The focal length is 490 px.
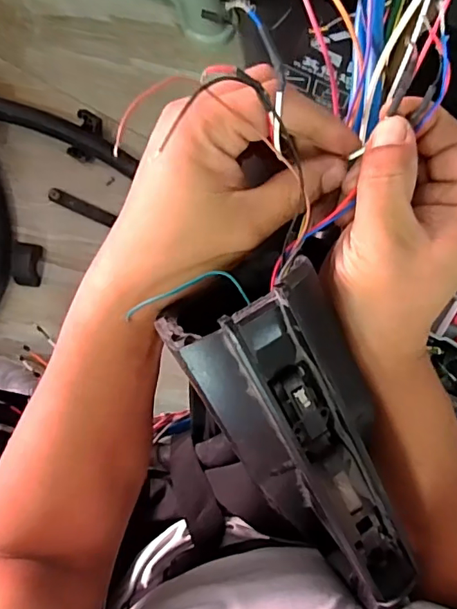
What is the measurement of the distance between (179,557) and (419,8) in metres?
0.410

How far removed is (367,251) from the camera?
0.218 m

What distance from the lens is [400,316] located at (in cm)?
22.5

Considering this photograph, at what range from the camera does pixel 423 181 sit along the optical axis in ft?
0.783

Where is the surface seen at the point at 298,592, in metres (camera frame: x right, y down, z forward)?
(0.047, 0.196, 0.308)

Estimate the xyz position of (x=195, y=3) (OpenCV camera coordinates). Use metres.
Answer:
(-0.040, -0.399, 0.720)

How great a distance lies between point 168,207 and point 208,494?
0.914ft

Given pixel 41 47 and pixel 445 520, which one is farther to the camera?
pixel 41 47

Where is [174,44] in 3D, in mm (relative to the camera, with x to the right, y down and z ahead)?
(-83, -413, 858)

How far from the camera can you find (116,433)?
11.05 inches

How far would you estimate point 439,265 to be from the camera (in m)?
0.217

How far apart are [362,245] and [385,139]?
0.047 meters

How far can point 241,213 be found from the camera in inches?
9.06

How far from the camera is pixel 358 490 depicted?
23.6 cm

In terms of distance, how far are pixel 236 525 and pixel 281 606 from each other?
95 millimetres

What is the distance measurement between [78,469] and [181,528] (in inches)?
6.35

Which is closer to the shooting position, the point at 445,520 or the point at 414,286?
the point at 414,286

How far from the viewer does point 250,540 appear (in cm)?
38.8

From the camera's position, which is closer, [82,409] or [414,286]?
[414,286]

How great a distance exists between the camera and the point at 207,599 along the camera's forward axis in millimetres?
308

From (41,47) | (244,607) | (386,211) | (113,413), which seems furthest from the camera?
(41,47)

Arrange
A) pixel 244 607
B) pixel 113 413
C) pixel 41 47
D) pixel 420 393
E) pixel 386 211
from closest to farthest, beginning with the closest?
1. pixel 386 211
2. pixel 420 393
3. pixel 113 413
4. pixel 244 607
5. pixel 41 47

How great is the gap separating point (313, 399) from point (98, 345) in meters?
0.112
